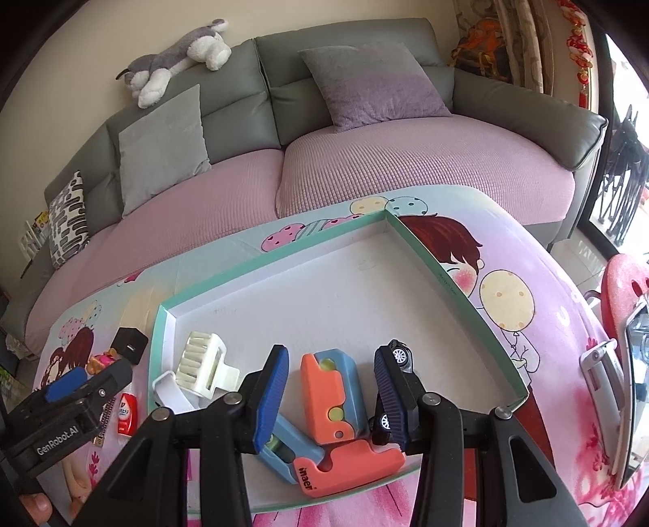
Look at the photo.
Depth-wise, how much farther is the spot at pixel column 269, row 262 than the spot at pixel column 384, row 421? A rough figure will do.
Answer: It's 135mm farther away.
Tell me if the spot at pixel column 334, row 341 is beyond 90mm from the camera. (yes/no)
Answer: Yes.
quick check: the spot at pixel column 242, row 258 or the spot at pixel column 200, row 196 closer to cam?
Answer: Looks like the spot at pixel column 242, row 258.
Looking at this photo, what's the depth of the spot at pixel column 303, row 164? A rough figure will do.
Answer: Looks like 517mm.
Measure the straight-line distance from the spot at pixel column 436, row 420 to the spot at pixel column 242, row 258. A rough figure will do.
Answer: I'd say 303mm.
